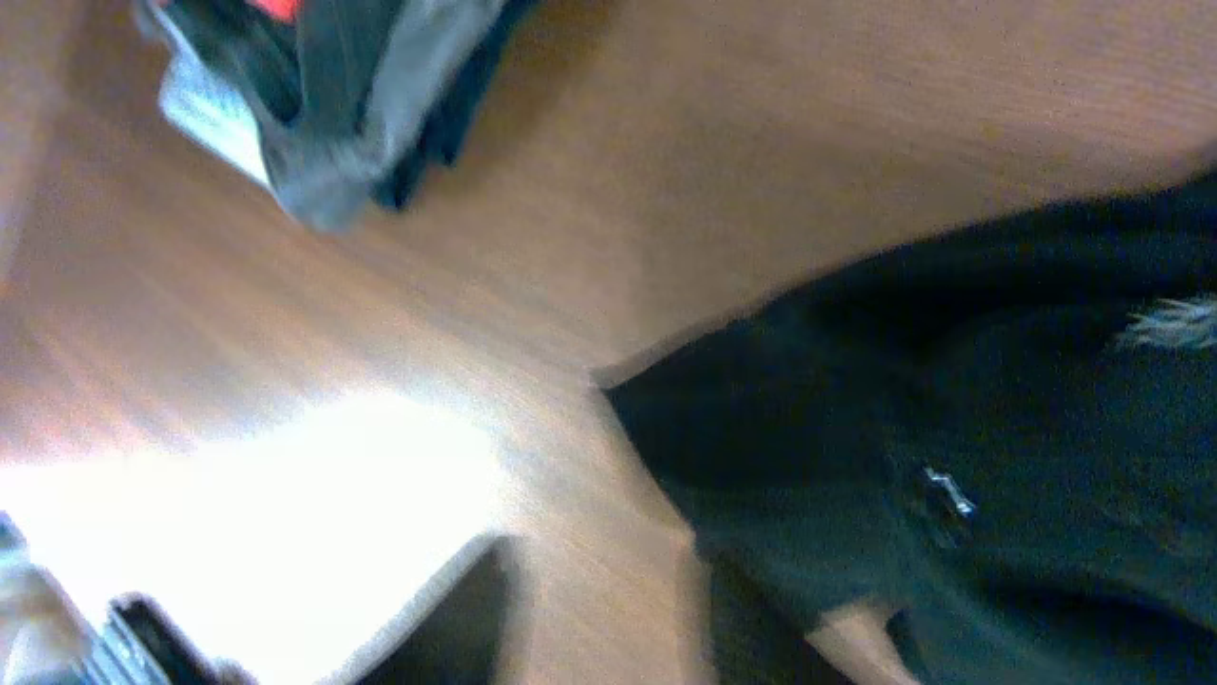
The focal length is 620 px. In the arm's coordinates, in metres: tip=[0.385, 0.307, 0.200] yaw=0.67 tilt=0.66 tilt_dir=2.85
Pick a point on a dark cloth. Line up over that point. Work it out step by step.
Dark cloth: pixel (919, 444)
Where the gripper would land: (787, 458)
Gap right in the picture ≈ 0.053 m
Gap up in the picture ≈ 0.010 m
Picture right, in the arm's axes = (cos(yaw), sin(yaw)) = (cos(0.67), sin(0.67)) = (0.784, 0.621)
Picture up, in the arm's axes = (-sin(yaw), cos(yaw)) = (-0.621, 0.784)
Move = gap right * picture right + gap up * picture up = 0.053 * (0.784, 0.621) + 0.010 * (-0.621, 0.784) = (0.035, 0.041) m
Target = tip + move = (0.385, 0.307) + (0.035, 0.041) = (0.420, 0.348) m
Distance to move = sqrt(0.035^2 + 0.041^2) = 0.054 m
Lined up before the move (within 0.02 m)? 0.054 >= 0.02, so no
